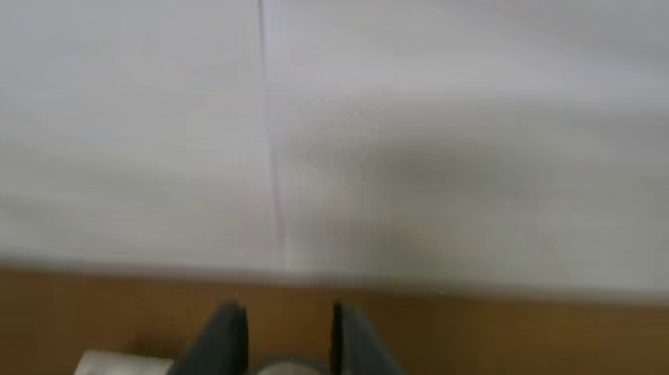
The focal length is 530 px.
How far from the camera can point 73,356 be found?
44.5cm

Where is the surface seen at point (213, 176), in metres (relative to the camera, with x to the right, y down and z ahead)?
(-0.096, -0.009, 0.411)

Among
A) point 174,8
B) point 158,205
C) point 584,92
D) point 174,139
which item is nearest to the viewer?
point 174,8

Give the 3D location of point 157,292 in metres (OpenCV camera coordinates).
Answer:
(-0.168, 0.099, 0.488)

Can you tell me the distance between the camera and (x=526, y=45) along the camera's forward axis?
31.7 centimetres

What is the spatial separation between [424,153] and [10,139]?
31.7 centimetres

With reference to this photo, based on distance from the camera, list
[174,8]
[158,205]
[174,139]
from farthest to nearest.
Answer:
[158,205]
[174,139]
[174,8]

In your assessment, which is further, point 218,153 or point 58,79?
point 218,153

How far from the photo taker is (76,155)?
1.310ft

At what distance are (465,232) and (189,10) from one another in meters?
0.28

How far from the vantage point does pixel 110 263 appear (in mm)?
509

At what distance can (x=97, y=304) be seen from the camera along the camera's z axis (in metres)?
0.48

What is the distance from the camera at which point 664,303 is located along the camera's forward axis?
48.9 centimetres

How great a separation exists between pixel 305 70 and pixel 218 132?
0.09 m

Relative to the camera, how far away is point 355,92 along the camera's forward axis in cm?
34.6

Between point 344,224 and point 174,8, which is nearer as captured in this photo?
point 174,8

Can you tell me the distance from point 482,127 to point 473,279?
18.4 centimetres

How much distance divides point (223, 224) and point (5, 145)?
0.610 feet

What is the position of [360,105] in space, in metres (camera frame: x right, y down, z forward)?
(0.016, -0.055, 0.354)

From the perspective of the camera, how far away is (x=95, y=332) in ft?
1.51

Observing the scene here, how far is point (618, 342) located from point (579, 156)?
0.18 m

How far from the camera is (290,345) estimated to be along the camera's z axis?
456mm

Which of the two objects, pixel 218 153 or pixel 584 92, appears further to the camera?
pixel 218 153
